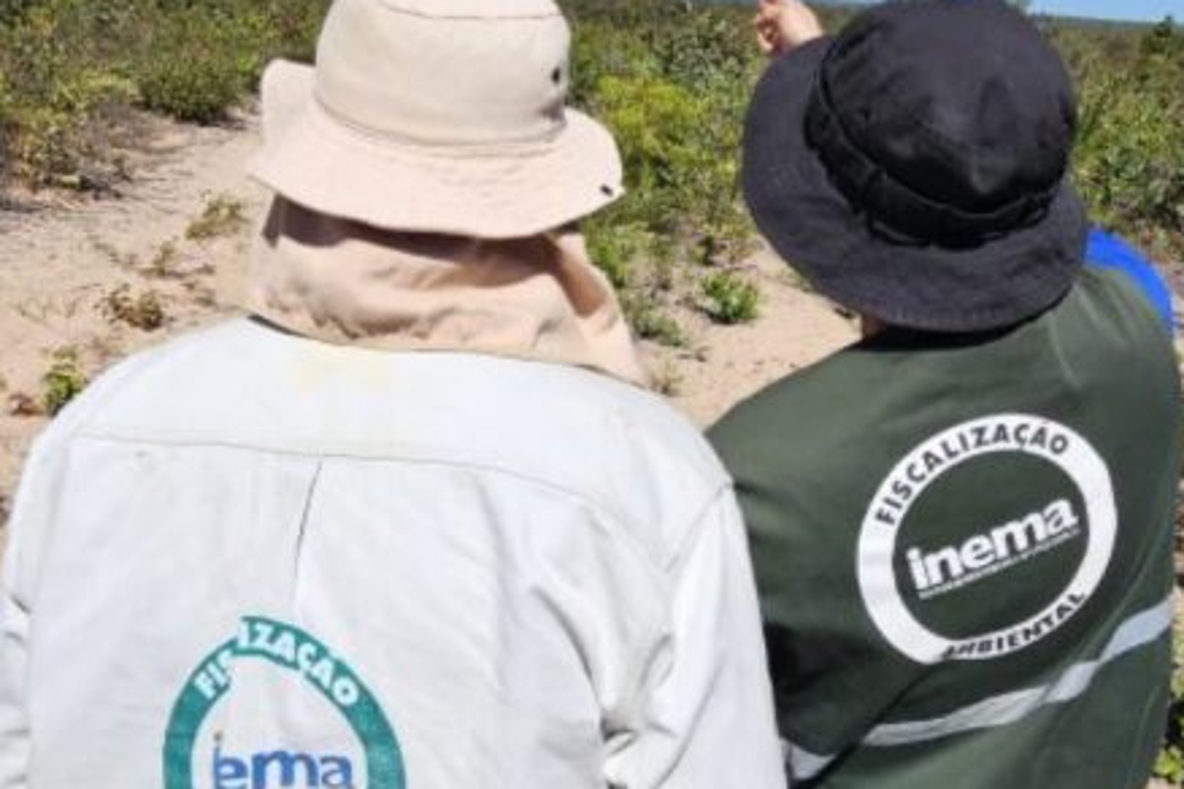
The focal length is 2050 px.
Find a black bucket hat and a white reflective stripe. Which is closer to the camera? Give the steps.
Black bucket hat: at (923, 166), depth: about 184.6 cm
White reflective stripe: at (1006, 701), depth: about 204.1 cm
Depths: 184.6 < 204.1
Answer: black bucket hat
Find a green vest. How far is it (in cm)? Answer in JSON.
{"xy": [966, 579], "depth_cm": 193.8}
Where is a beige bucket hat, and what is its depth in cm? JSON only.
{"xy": [436, 106], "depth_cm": 164.1}
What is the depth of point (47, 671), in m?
1.718
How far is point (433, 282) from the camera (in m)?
1.646
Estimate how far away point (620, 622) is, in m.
1.656
